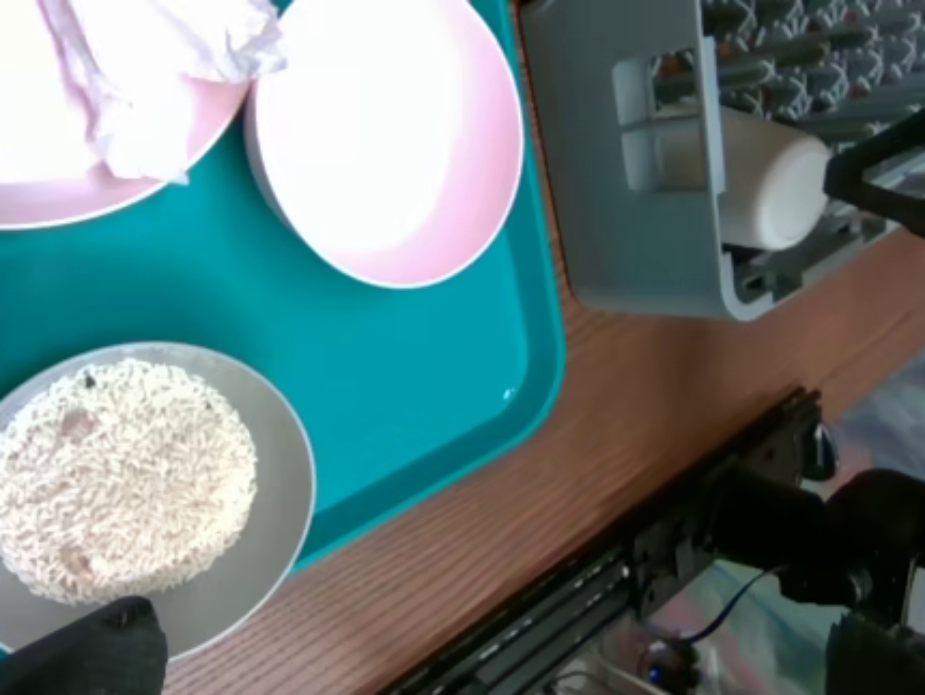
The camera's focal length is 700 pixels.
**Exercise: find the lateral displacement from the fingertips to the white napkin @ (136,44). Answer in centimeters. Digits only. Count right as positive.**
-11.8

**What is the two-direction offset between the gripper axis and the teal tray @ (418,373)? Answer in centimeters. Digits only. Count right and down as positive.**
-4.1, 7.7

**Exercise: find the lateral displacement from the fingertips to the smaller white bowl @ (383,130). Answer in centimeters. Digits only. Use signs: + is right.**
-5.1

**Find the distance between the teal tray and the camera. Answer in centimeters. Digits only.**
35.5

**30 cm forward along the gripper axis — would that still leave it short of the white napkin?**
no

